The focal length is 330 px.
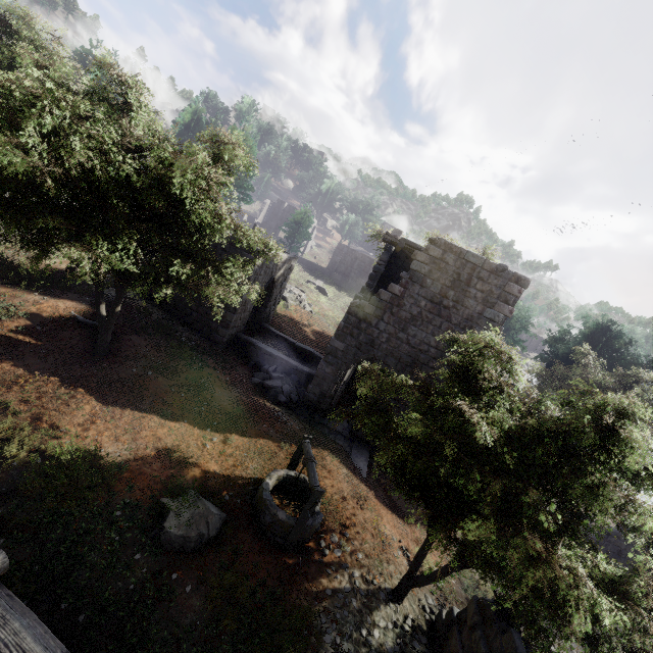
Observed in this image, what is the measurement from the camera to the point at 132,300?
50.3 ft

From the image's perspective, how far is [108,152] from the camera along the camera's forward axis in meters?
7.72

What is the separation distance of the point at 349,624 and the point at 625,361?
3481cm

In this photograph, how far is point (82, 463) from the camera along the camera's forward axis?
296 inches

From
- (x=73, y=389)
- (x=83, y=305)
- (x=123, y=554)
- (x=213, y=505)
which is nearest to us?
(x=123, y=554)

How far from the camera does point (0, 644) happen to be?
13.8 ft

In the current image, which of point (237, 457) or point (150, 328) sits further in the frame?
point (150, 328)

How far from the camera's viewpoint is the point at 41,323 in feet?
38.0

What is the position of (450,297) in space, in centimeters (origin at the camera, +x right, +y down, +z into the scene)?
(515, -121, 1357)

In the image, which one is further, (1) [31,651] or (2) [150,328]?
(2) [150,328]

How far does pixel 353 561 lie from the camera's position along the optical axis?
357 inches

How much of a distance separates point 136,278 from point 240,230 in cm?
362

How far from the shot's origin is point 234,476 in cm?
990

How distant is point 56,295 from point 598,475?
18.1 meters

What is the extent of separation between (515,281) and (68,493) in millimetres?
15463

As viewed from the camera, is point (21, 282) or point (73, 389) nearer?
point (73, 389)

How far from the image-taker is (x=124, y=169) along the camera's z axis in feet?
25.7

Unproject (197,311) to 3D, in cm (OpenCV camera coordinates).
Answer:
(-634, -73, 1603)

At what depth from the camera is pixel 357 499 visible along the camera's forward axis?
11359 mm

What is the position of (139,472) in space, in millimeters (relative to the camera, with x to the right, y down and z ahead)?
(-4789, 3745, 8352)

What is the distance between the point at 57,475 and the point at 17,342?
576 centimetres

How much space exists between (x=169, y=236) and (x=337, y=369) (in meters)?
8.66

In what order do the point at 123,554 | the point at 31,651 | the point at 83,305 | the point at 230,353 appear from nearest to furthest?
the point at 31,651 → the point at 123,554 → the point at 83,305 → the point at 230,353
